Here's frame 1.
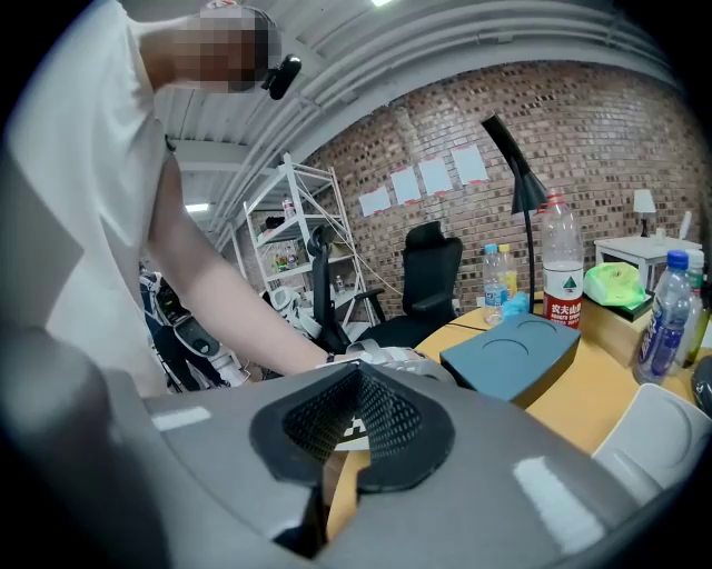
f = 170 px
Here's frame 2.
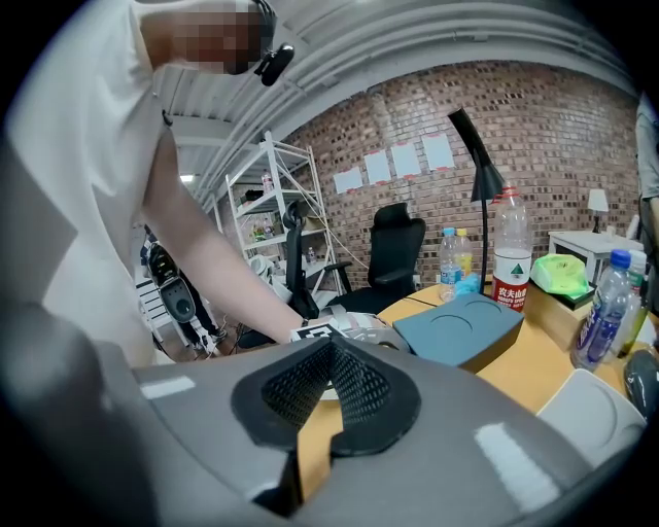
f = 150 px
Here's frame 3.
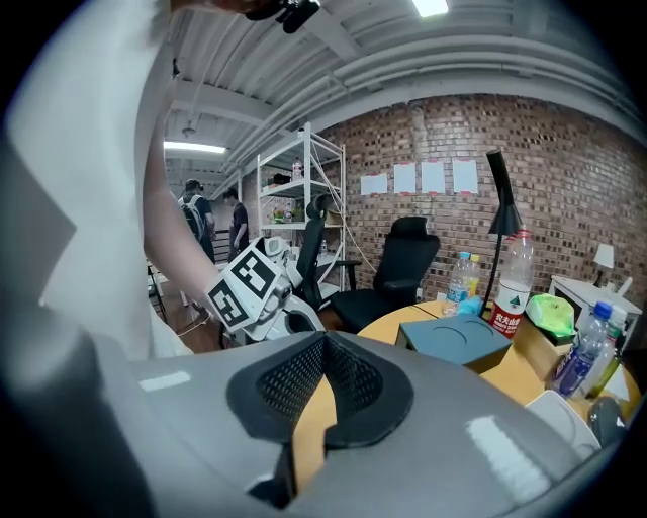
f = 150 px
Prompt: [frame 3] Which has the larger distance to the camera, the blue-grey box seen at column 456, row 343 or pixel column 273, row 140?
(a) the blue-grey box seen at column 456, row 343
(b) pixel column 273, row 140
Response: b

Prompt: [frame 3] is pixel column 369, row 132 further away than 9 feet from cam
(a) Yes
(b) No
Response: b

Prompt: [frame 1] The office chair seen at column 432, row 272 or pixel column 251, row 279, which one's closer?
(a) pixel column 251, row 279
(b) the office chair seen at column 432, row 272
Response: b

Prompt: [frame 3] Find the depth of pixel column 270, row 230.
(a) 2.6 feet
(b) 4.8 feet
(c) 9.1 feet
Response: c

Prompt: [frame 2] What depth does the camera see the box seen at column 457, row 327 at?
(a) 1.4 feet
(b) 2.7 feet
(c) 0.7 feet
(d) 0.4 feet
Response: c

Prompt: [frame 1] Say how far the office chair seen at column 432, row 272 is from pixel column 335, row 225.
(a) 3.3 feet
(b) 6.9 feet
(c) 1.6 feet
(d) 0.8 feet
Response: a

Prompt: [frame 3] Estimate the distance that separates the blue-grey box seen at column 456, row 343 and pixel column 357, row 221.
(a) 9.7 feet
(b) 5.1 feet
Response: b

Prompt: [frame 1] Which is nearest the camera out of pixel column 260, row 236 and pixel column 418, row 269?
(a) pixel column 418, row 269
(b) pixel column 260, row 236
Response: a

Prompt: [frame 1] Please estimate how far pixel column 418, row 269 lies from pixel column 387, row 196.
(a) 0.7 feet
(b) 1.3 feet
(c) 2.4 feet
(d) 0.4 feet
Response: c

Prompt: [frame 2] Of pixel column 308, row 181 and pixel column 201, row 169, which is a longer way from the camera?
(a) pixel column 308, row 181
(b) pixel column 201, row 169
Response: b

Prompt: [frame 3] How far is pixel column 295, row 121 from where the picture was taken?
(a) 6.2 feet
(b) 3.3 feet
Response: a

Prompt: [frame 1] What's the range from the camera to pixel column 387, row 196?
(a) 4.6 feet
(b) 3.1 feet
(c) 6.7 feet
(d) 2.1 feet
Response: a

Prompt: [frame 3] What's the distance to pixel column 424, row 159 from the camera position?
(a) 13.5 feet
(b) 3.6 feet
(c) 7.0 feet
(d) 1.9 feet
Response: b

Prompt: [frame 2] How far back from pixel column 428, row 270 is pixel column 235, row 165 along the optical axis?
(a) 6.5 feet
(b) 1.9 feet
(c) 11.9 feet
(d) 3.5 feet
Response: d

